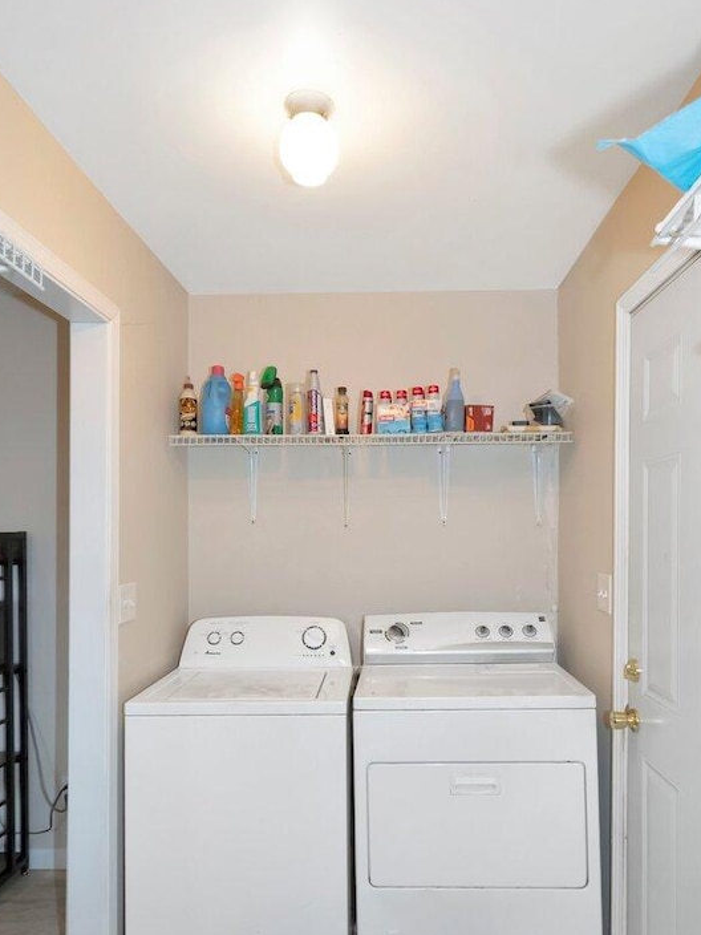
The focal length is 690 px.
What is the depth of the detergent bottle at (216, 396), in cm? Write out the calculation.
Endpoints: (218, 364), (213, 436)
Physical size ≈ 27.2 cm
Apparent size = √((218 − 213)² + (436 − 364)²) = 72 px
Distance from the camera = focal length × physical size / apparent size = 690 × 27.2 / 72 = 260.7 cm
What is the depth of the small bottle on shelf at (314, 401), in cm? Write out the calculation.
Endpoints: (315, 369), (314, 434)
Physical size ≈ 24.6 cm
Apparent size = √((315 − 314)² + (434 − 369)²) = 65 px
Distance from the camera = focal length × physical size / apparent size = 690 × 24.6 / 65 = 261.1 cm
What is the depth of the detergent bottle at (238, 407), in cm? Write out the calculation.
Endpoints: (237, 373), (236, 434)
Physical size ≈ 24.1 cm
Apparent size = √((237 − 236)² + (434 − 373)²) = 61 px
Distance from the camera = focal length × physical size / apparent size = 690 × 24.1 / 61 = 272.6 cm
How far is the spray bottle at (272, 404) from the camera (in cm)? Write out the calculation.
Endpoints: (271, 365), (274, 435)
Physical size ≈ 26.7 cm
Apparent size = √((274 − 271)² + (435 − 365)²) = 70 px
Distance from the camera = focal length × physical size / apparent size = 690 × 26.7 / 70 = 263.2 cm
